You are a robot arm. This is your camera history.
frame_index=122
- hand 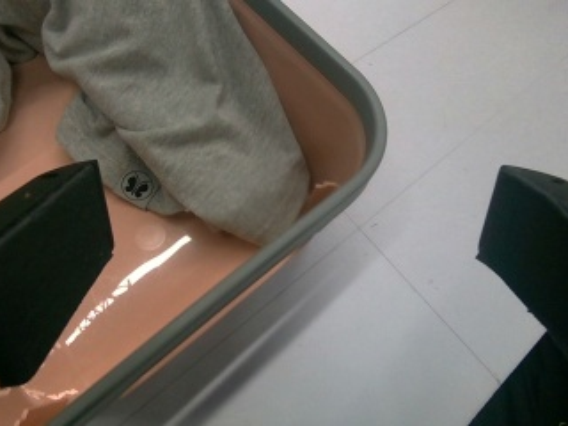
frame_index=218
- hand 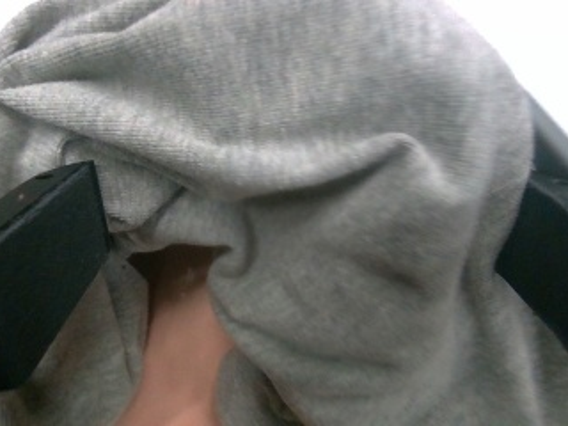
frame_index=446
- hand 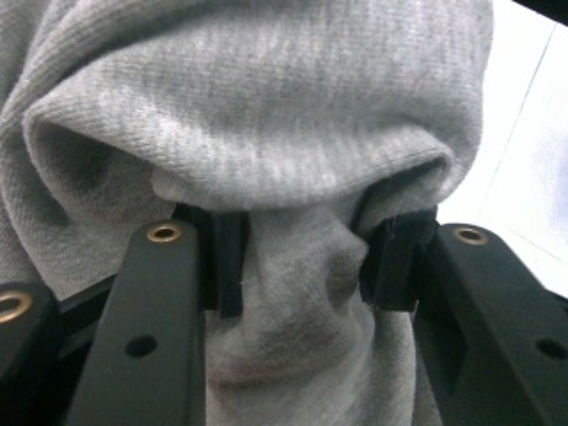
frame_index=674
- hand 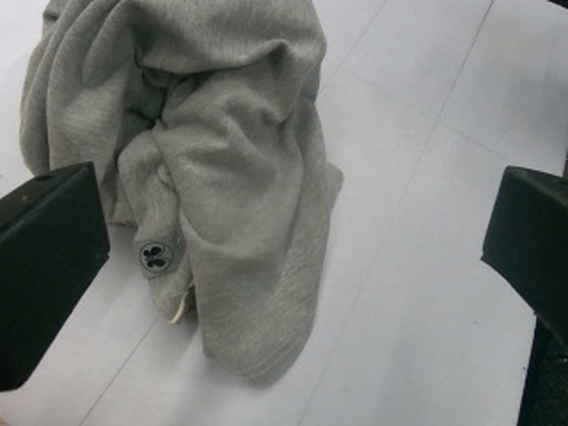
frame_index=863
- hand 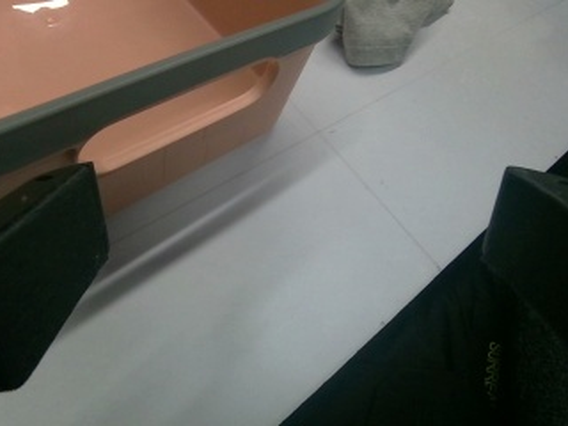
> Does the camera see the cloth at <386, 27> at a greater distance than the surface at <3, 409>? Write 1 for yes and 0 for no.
1
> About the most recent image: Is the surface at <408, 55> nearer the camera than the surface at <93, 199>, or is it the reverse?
the surface at <93, 199>
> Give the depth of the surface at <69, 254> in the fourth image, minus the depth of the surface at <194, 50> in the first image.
-11.3 centimetres
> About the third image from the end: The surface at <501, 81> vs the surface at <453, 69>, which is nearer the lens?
the surface at <453, 69>
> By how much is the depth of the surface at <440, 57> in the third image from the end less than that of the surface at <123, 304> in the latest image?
8.8 centimetres
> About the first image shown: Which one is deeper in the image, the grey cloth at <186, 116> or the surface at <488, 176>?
the surface at <488, 176>
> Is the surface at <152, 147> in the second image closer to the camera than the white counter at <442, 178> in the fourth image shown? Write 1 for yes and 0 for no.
1
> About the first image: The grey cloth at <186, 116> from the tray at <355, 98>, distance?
8.3 centimetres
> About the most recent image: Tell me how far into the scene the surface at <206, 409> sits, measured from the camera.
15.3 centimetres
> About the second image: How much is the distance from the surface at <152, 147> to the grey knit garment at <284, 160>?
2.4 centimetres
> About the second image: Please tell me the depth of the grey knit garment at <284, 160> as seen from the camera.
6.6 centimetres
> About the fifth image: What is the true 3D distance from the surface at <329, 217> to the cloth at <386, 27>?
14.8 centimetres
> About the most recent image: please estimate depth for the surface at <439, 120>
27.2 centimetres
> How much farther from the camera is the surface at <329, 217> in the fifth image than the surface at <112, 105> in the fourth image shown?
4.7 centimetres
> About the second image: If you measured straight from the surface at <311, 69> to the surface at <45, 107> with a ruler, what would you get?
5.0 centimetres
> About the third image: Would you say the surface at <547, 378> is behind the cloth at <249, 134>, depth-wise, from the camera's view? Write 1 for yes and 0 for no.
0
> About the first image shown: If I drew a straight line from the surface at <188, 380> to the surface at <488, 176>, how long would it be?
21.4 centimetres
